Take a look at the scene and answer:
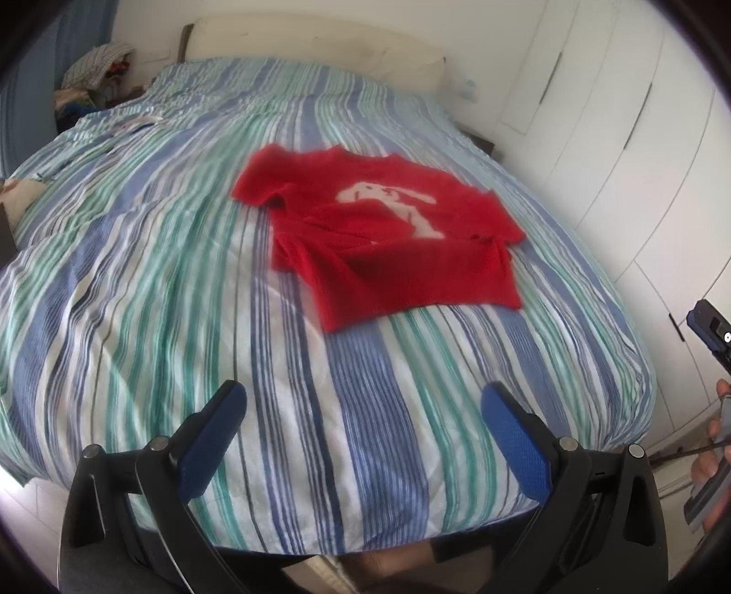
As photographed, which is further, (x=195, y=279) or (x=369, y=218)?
(x=369, y=218)

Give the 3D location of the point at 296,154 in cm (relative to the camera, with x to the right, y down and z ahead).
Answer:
(-11.6, -26.7, 44.9)

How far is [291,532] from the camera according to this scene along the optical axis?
0.436 ft

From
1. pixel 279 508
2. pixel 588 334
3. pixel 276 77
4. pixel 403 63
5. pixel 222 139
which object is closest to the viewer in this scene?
pixel 279 508

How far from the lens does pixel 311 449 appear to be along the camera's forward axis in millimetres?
165

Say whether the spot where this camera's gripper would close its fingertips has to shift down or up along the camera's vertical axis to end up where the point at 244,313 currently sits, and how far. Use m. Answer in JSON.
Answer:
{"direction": "up", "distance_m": 0.026}

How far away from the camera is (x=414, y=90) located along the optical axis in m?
1.34

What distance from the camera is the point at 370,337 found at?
0.24 m

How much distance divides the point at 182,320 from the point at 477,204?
1.645ft

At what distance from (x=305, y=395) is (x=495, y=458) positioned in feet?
0.53

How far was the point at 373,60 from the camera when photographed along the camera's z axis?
1192 mm

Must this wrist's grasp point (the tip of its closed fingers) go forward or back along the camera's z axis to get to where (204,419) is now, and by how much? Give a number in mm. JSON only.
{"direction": "back", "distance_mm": 54}

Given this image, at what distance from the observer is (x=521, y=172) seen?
5.006 feet

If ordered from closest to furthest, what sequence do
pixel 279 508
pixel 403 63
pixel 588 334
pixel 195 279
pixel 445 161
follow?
pixel 279 508 → pixel 195 279 → pixel 588 334 → pixel 445 161 → pixel 403 63

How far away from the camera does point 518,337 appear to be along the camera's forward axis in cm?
28.9

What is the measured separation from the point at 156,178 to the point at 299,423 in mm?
419

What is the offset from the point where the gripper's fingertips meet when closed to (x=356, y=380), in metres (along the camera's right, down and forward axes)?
(-0.003, 0.024, 0.080)

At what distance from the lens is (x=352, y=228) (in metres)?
0.34

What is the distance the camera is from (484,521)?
0.18 meters

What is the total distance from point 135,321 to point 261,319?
0.371 ft

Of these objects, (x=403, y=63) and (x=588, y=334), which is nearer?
(x=588, y=334)

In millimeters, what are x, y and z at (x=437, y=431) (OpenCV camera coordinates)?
(58, 97, 193)

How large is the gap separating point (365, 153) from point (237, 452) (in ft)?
1.95

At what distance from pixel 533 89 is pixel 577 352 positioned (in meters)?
2.04

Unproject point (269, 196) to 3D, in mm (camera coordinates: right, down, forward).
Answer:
(-111, -128, 312)

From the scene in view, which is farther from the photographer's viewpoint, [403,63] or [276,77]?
[403,63]

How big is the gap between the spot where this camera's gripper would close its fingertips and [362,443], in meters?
0.08
